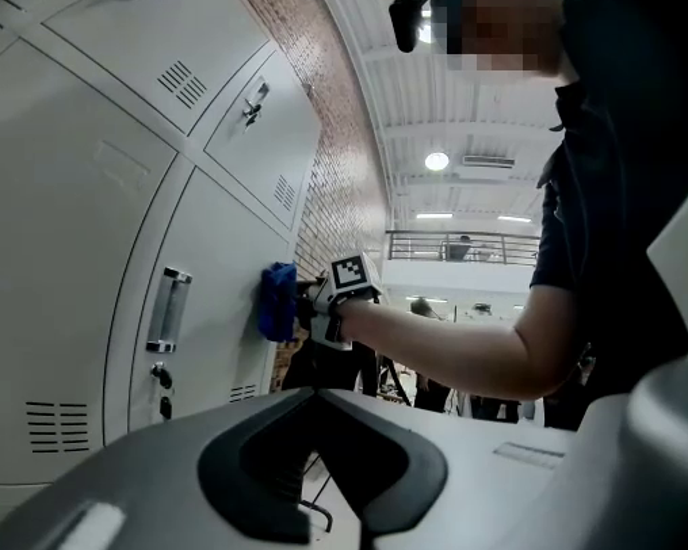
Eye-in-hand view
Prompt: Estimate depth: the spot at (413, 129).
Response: 375 cm

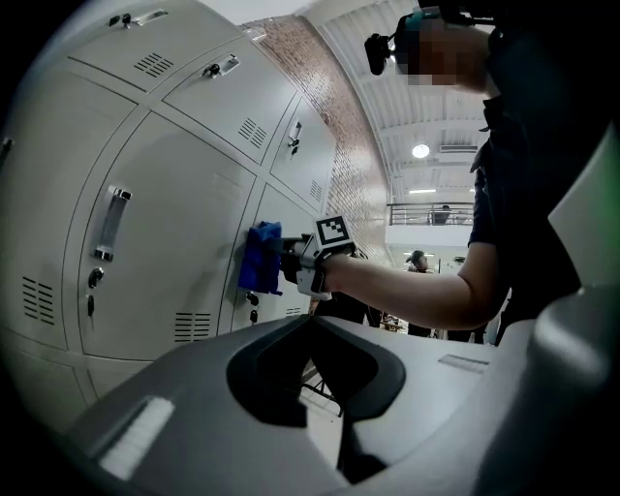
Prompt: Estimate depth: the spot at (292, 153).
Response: 38 cm

